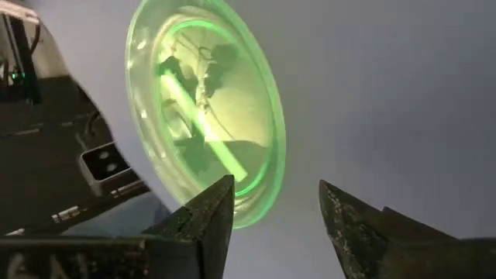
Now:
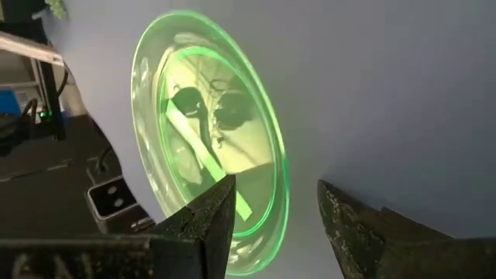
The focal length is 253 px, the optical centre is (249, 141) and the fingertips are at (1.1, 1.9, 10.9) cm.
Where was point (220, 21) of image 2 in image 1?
out of view
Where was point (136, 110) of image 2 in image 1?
[132, 79]
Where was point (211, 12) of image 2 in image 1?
out of view
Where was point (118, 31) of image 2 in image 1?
out of view
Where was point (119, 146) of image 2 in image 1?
[108, 112]
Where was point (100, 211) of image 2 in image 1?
[94, 175]
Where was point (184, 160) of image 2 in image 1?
[178, 126]
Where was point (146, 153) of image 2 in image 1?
[142, 121]
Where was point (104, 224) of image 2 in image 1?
[98, 187]
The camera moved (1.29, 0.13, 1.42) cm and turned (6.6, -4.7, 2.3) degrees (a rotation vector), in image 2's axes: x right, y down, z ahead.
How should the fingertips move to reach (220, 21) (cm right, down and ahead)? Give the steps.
Same point in image 1: out of view, so can't triangulate
Depth by eye: about 12.9 cm
Right of the camera = (x - centre x) * depth / focal length = (220 - 249) * 12.9 / 253 = -1.5 cm
Down from the camera = (y - centre y) * depth / focal length = (21 - 141) * 12.9 / 253 = -6.1 cm
From the fingertips = (right, down, depth) - fingertips = (-1.5, -6.1, 12.9) - (1.1, 1.9, 10.9) = (-2.6, -8.0, 2.0) cm
Between the fingers? no
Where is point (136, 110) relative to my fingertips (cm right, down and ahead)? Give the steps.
Same point in image 1: (132, 79)
Lens distortion: small
Corrected for the turn = (132, 79) rotated by (-6.6, 4.7, -2.3) degrees = (157, 115)
Parallax in x = 157 - 136 = 21 px
Pixels from centre = 157 - 249 = -92 px
Depth = (focal length * move right - pixels from centre * move ahead) / parallax = (253 * 1.29 - (-92) * 1.42) / 21 = (326.37 - (-130.64)) / 21 = 457.01 / 21 = 21.8 cm
Right of the camera = (x - centre x) * depth / focal length = (136 - 249) * 21.8 / 253 = -9.7 cm
Down from the camera = (y - centre y) * depth / focal length = (110 - 141) * 21.8 / 253 = -2.7 cm
From the fingertips = (right, down, depth) - fingertips = (-9.7, -2.7, 21.8) - (1.1, 1.9, 10.9) = (-10.8, -4.6, 10.9) cm
Between the fingers? no
